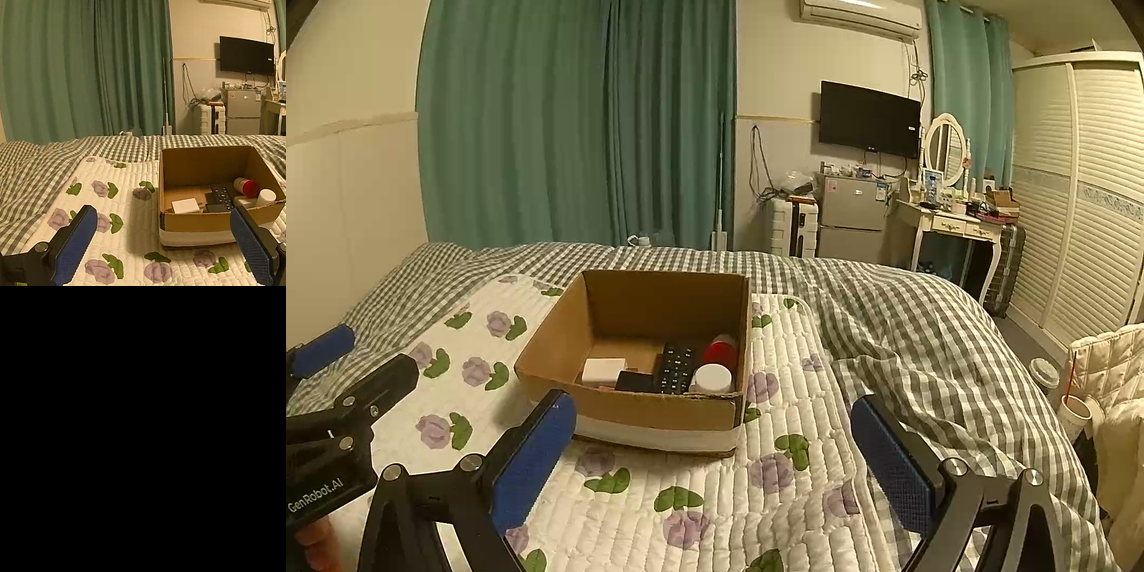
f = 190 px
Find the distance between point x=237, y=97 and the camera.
70.3 in
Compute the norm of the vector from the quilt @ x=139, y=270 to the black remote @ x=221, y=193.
10.0 in
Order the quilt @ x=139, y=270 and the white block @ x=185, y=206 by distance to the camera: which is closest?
the quilt
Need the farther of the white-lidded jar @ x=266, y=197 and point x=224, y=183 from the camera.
point x=224, y=183
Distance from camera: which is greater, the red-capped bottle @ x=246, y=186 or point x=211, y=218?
the red-capped bottle @ x=246, y=186
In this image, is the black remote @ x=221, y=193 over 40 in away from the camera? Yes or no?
no
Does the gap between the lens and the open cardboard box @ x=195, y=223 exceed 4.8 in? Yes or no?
yes
